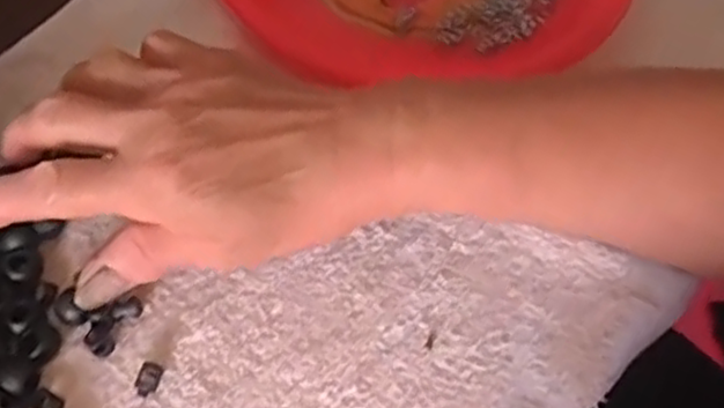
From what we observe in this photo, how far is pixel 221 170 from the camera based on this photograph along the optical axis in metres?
0.293

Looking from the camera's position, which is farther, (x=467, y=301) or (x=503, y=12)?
(x=503, y=12)

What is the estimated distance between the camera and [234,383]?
0.320 metres

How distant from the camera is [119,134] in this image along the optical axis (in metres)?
0.302

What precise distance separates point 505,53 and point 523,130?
0.117 m

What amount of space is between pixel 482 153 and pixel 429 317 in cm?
7.9

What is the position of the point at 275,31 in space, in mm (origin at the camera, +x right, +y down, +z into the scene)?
(-42, -85, 386)

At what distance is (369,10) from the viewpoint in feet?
1.367

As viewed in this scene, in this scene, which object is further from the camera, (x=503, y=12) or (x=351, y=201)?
(x=503, y=12)

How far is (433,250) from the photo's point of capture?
352 mm

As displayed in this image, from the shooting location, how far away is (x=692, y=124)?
0.303 meters

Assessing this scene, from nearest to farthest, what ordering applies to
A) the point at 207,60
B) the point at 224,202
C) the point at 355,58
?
the point at 224,202 → the point at 207,60 → the point at 355,58

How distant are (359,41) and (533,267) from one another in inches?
5.66

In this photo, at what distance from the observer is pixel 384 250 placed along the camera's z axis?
351 mm

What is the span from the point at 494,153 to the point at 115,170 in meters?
0.140

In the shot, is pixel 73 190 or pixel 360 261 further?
pixel 360 261

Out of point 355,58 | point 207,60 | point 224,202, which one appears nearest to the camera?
point 224,202

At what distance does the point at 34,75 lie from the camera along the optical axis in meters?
0.391

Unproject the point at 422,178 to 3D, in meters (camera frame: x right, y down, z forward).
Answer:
(0.023, -0.010, 0.302)

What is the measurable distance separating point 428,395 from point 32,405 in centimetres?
14.9

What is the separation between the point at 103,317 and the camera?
0.324 m

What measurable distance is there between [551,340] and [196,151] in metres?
0.163

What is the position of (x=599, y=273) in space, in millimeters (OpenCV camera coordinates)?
(104, 30, 350)
